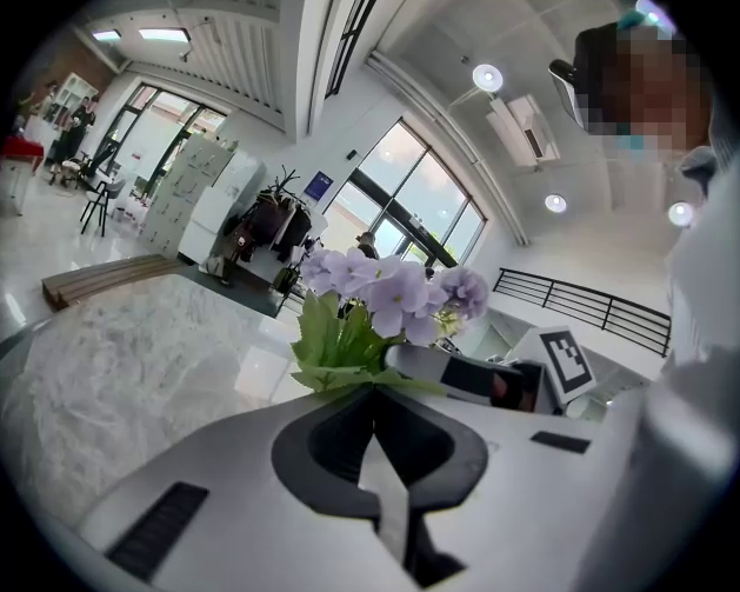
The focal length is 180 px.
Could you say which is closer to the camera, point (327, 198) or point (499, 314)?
point (327, 198)

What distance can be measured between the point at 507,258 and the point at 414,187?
148.16 inches

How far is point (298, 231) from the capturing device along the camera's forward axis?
2.52 metres

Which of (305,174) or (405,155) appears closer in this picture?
(305,174)

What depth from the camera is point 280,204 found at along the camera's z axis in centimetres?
226.8

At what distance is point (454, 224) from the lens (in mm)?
4094

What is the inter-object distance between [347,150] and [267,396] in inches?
145.16

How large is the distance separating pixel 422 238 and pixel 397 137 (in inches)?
92.64

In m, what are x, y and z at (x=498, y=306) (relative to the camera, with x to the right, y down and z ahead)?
(3.603, 0.299, 4.368)

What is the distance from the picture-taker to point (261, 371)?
31.5 cm

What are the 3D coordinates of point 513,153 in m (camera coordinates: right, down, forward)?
(3.194, -3.193, 2.667)

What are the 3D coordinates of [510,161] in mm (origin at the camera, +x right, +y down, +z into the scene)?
(3686, -3557, 3289)

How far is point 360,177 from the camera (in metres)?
3.06

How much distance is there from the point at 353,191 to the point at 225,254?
8.227 ft

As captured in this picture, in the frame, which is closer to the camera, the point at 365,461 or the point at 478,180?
the point at 365,461

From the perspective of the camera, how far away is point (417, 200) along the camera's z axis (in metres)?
3.62

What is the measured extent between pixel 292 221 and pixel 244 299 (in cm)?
129.8

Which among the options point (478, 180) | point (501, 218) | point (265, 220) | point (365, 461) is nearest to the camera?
point (365, 461)

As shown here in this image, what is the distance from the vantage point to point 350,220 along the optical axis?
3.29 m

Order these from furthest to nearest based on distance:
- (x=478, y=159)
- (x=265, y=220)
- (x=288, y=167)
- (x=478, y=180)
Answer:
(x=478, y=180) → (x=478, y=159) → (x=288, y=167) → (x=265, y=220)

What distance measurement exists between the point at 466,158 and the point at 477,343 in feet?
17.15

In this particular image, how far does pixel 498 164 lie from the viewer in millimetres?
3439

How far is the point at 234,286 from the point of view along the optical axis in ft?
7.01
